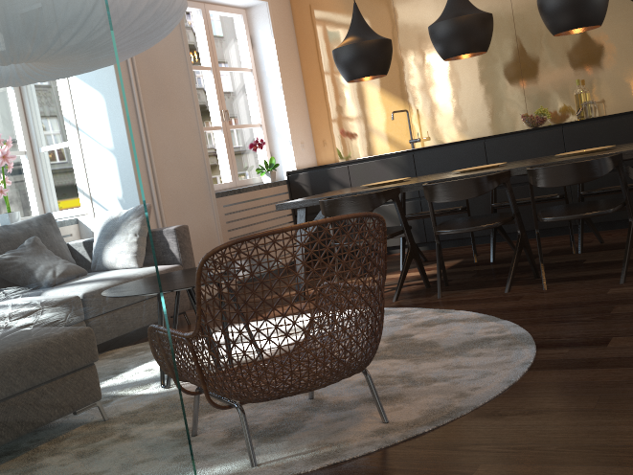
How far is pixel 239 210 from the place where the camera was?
722 centimetres

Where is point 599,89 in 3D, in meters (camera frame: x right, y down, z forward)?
(2.38, -1.24, 7.28)

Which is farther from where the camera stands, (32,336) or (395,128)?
(395,128)

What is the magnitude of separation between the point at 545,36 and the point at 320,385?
5.63 m

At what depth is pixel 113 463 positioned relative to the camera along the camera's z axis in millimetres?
1844

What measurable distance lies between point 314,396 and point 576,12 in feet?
9.92

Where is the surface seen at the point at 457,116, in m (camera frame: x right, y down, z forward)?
(1.29, -1.11, 7.87)

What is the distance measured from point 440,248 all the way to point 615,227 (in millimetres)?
2198

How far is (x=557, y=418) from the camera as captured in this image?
2.58 m

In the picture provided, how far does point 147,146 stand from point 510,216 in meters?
2.76

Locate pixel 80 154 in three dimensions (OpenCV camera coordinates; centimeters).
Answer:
(-49, -17, 175)

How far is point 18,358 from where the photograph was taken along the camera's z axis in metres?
1.93

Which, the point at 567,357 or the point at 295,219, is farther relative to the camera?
the point at 295,219

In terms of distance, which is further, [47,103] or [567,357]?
[567,357]

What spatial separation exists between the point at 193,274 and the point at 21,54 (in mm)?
2294

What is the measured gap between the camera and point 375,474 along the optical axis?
236 centimetres

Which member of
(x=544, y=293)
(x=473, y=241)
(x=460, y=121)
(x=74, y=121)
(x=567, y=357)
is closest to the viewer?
(x=74, y=121)

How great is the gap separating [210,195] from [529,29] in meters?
3.13

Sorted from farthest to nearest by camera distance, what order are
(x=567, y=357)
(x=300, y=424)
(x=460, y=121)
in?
(x=460, y=121)
(x=567, y=357)
(x=300, y=424)

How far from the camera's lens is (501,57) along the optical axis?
25.0 feet

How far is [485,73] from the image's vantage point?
7691 mm

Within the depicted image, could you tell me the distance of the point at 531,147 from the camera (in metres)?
6.90

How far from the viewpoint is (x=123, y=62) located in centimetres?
610
